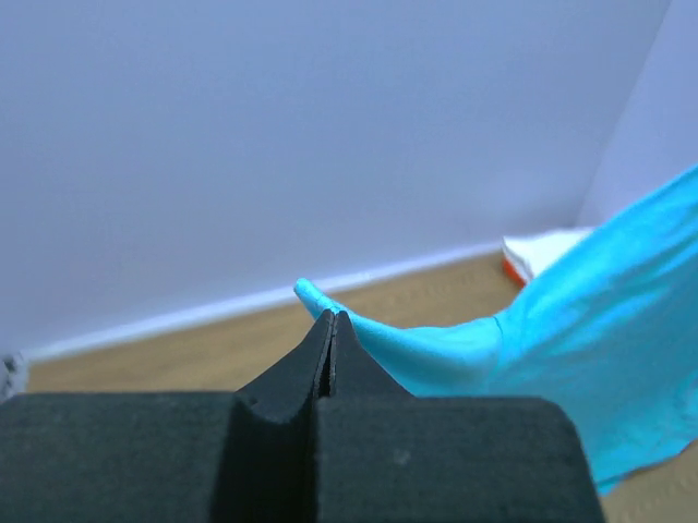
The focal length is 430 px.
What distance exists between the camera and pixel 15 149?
0.515 metres

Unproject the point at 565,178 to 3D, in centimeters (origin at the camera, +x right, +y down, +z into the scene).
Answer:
(46.6, -19.4, 92.6)

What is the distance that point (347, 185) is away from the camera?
0.729 m

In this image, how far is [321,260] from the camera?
80.7 centimetres

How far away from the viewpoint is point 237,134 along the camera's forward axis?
23.86 inches

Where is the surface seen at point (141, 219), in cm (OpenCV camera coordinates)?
(-31.2, -7.0, 62.8)

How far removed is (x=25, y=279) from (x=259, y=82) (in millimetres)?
444

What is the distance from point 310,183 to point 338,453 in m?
0.688

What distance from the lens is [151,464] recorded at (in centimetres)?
3.1

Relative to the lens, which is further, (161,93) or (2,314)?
(2,314)

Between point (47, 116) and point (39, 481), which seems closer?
point (39, 481)

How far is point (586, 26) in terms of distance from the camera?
2.348 ft

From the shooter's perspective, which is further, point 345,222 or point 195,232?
point 345,222

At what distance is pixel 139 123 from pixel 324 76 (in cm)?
25.7

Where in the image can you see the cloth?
[458, 343]

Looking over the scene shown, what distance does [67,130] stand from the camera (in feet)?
1.718

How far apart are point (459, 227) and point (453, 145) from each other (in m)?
0.193

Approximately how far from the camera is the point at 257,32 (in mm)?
537
